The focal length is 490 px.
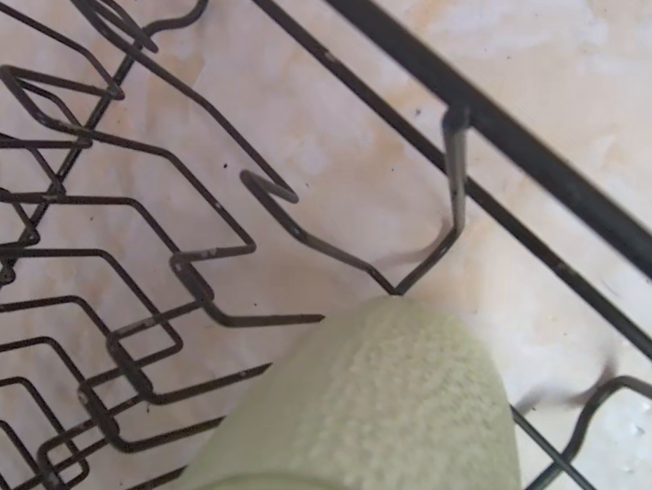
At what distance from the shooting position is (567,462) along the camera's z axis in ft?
0.576

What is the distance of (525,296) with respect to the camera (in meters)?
0.184

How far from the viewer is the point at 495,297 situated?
18.8cm

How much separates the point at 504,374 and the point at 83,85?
0.778ft

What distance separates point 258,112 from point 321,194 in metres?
0.046

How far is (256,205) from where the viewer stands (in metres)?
0.223

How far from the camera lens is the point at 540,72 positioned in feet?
0.593

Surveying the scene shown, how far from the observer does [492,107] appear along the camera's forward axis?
0.253 feet

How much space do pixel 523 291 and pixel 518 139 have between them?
0.122 metres

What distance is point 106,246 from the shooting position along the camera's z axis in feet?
0.828

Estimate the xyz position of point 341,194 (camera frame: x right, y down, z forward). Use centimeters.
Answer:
(0.7, -2.0, 20.9)

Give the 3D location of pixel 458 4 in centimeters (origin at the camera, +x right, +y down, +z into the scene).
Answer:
(5.2, -8.7, 19.1)

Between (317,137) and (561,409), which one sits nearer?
(561,409)

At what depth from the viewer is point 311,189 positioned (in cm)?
21.3

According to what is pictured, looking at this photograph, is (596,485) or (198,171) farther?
(198,171)

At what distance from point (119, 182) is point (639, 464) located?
0.250 metres

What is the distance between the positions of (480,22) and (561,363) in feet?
0.409

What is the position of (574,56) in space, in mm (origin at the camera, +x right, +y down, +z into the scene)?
(91, -64, 177)

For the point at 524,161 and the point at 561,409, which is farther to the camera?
the point at 561,409

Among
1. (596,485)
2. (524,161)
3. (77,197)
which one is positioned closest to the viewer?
(524,161)

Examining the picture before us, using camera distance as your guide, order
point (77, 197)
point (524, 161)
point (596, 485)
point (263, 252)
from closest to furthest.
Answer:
point (524, 161)
point (596, 485)
point (263, 252)
point (77, 197)

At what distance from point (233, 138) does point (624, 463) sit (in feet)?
0.649

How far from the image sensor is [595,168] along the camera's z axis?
175mm
